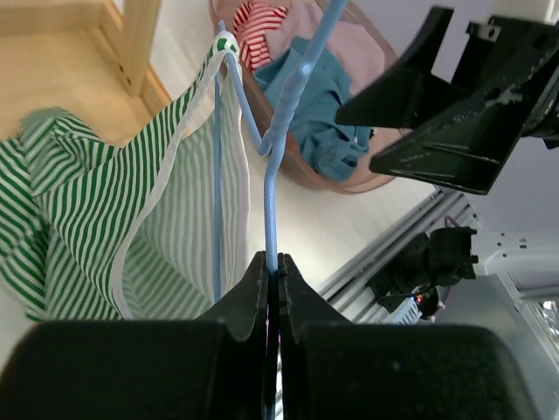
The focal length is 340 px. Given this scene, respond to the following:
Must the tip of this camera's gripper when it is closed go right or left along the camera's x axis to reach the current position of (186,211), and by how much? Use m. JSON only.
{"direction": "left", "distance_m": 0.070}

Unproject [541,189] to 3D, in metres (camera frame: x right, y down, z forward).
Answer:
(0.550, -0.050, 0.711)

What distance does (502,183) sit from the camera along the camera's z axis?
763 mm

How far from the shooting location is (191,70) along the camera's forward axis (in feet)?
1.890

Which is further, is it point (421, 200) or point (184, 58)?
point (421, 200)

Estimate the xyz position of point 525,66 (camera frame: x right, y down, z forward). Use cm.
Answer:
(13.7, -8.3, 18.9)

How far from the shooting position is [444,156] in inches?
8.75

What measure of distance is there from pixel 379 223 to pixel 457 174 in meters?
0.451

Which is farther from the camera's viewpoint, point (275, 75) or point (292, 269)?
point (275, 75)

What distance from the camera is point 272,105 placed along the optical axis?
53.5cm

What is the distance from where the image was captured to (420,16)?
2.402ft

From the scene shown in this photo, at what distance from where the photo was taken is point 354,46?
0.635 meters

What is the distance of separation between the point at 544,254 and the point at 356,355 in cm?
56.6

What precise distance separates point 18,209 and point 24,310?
11.0 cm

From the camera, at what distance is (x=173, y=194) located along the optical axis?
27.0 cm

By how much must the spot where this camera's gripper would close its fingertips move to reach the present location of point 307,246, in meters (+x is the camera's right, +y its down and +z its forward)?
(0.047, 0.036, 0.424)

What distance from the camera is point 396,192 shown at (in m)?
0.725

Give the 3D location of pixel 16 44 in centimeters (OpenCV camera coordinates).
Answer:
(-35.2, -22.4, 44.8)

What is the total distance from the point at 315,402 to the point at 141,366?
1.6 cm

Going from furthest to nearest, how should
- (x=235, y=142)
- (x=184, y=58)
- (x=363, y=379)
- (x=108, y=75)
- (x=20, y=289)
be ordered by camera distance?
(x=184, y=58) → (x=108, y=75) → (x=20, y=289) → (x=235, y=142) → (x=363, y=379)

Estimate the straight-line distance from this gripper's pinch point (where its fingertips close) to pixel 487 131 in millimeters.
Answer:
165

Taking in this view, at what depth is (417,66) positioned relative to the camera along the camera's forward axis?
0.934 ft

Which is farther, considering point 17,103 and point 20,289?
point 17,103

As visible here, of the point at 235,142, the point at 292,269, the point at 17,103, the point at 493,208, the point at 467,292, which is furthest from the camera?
the point at 493,208

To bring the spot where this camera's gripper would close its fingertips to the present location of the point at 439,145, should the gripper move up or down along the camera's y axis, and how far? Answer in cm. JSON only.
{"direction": "up", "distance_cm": 6.3}

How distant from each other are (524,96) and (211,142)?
200 millimetres

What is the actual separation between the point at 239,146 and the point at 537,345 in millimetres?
921
